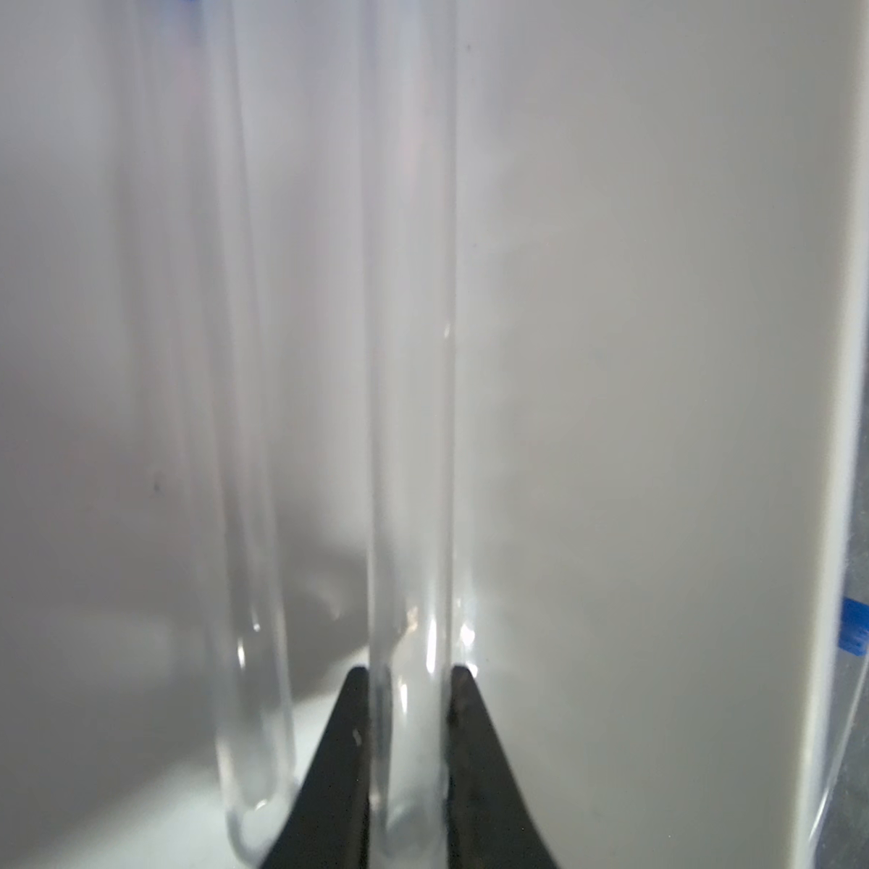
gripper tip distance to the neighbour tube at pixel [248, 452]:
2 inches
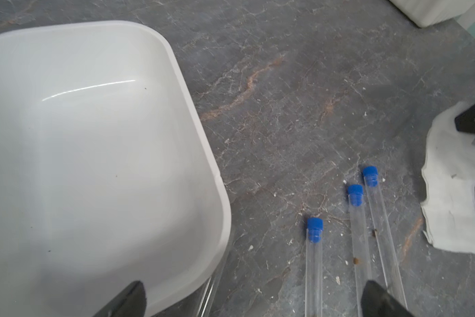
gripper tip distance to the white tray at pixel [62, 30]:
10 inches
